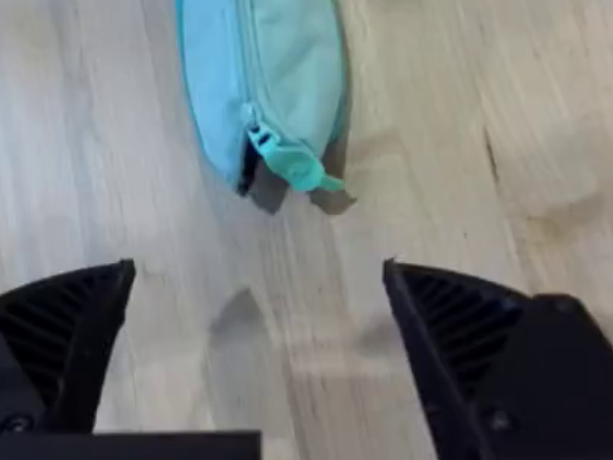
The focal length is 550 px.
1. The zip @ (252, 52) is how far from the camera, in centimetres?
24.7
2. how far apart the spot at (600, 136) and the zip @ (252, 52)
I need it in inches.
7.3
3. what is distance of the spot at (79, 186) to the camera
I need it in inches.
13.8
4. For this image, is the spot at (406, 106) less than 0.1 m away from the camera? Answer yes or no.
No.
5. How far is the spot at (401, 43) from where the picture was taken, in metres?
0.320
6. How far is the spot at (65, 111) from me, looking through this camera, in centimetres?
35.6
